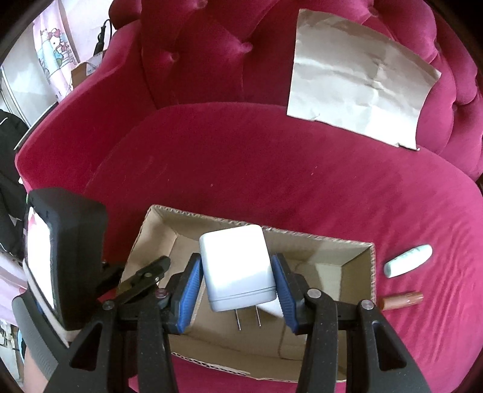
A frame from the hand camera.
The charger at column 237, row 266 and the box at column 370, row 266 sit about 4 inches from each other.
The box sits 5 inches from the camera.
